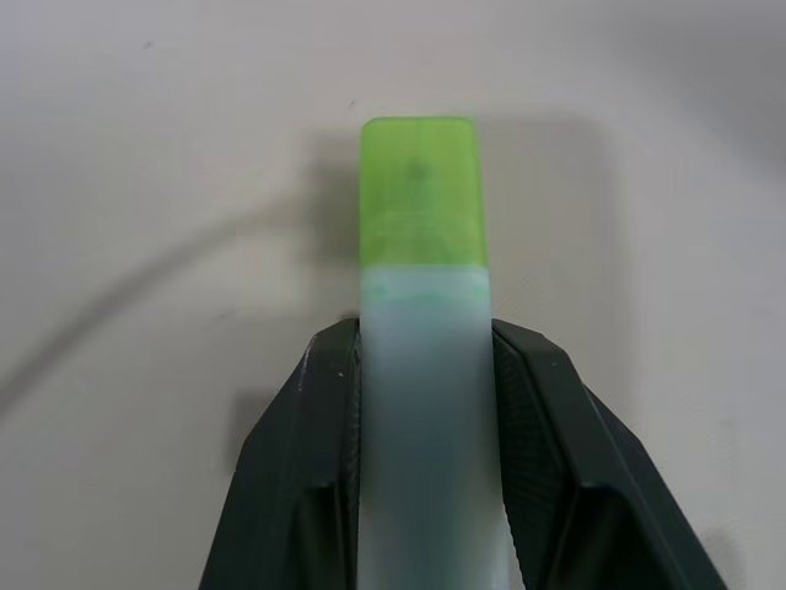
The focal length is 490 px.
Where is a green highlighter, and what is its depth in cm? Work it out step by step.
Position in the image: (420, 246)
Opposite edges: (364, 353), (491, 353)
Apparent size = 491 - 364 = 127 px
Real size: about 2.3 cm
Depth = focal length * real size / apparent size = 490 * 2.3 / 127 = 8.9 cm
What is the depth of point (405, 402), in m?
0.084
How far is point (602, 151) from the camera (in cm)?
11.8
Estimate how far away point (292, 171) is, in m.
0.114
